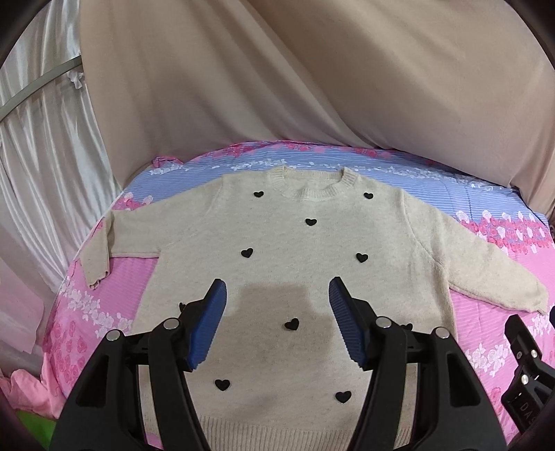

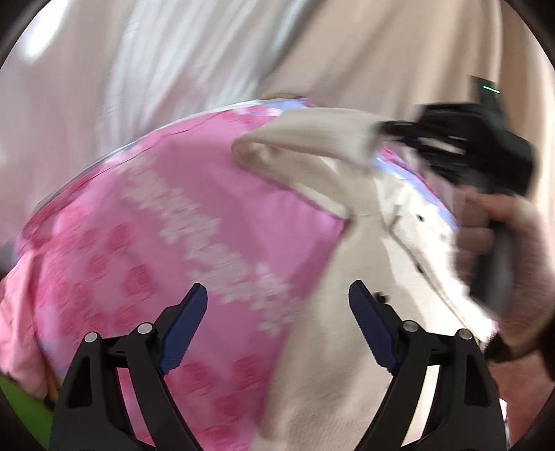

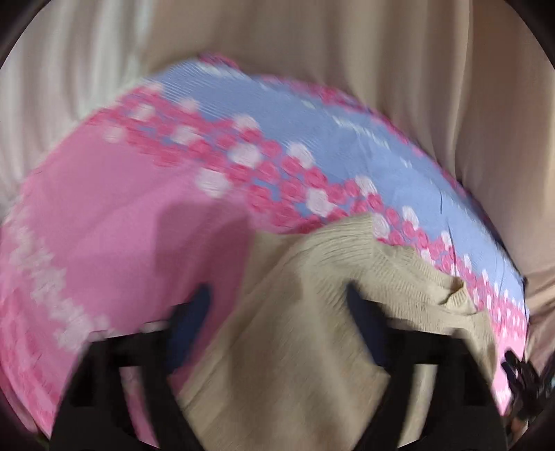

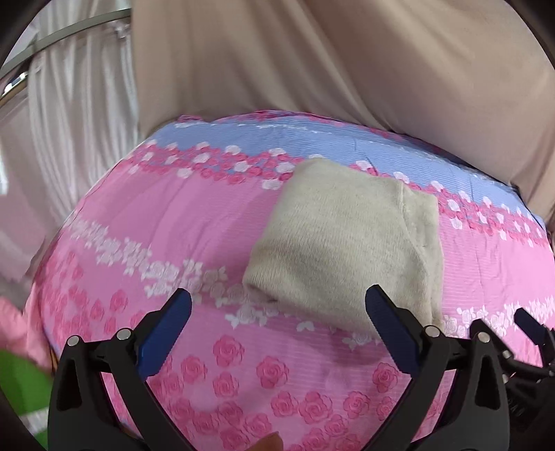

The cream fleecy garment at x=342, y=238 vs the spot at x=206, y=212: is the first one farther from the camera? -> no
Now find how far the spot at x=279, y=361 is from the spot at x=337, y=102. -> Close to 0.593 m.
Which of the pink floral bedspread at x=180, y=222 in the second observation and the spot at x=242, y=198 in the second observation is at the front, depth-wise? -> Going with the pink floral bedspread at x=180, y=222 in the second observation.
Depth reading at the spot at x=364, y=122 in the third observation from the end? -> Estimated at 0.196 m.
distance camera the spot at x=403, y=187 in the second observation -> Close to 0.385 m.
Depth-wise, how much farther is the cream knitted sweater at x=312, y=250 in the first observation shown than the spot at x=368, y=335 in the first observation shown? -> By about 0.244 m.
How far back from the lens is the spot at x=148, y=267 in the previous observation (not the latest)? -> Roughly 0.163 m.
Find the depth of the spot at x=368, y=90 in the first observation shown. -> I'd estimate 0.351 m.
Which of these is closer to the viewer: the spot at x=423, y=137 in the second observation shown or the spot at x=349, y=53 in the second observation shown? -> It looks like the spot at x=423, y=137 in the second observation shown is nearer.
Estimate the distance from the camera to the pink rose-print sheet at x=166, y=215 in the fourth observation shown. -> Somewhere near 0.318 m.
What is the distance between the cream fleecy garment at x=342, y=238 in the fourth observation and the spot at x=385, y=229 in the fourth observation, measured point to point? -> That's roughly 0.059 m.
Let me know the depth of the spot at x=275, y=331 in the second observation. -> It's about 0.197 m away.
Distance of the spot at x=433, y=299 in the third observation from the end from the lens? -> Around 0.263 m.
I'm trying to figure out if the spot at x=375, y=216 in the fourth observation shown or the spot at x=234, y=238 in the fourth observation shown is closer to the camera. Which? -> That's the spot at x=375, y=216 in the fourth observation shown.
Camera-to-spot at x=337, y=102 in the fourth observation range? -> 0.502 m or so.
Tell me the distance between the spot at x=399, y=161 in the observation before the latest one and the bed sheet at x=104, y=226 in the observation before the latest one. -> That's roughly 0.442 m.
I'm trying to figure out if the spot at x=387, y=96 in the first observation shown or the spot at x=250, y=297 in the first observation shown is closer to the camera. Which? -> That would be the spot at x=250, y=297 in the first observation shown.
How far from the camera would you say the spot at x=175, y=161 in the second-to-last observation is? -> The camera is 0.214 m from the spot at x=175, y=161 in the second-to-last observation.
